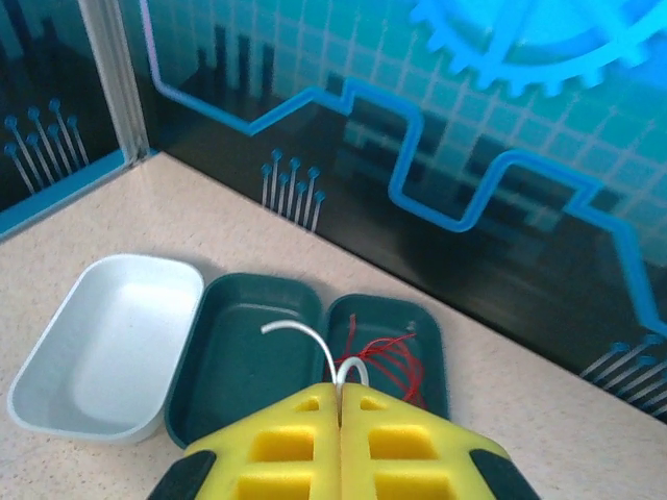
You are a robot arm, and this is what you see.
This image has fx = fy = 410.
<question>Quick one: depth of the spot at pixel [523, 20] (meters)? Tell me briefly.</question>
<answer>The distance from the camera to the spot at pixel [523, 20] is 0.404m.</answer>
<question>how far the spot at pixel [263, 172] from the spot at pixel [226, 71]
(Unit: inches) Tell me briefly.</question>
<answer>The spot at pixel [263, 172] and the spot at pixel [226, 71] sit about 6.8in from each other.</answer>
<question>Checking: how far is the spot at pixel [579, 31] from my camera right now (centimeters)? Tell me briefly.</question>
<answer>The camera sees the spot at pixel [579, 31] at a depth of 38.8cm.</answer>
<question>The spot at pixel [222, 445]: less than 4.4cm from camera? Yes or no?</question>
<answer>No.</answer>
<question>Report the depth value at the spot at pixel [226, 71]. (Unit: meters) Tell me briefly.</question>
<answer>Relative to the camera, the spot at pixel [226, 71] sits at a depth of 0.630m.</answer>
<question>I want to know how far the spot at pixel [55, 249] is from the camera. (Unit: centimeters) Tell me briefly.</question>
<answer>The camera sees the spot at pixel [55, 249] at a depth of 63.7cm.</answer>
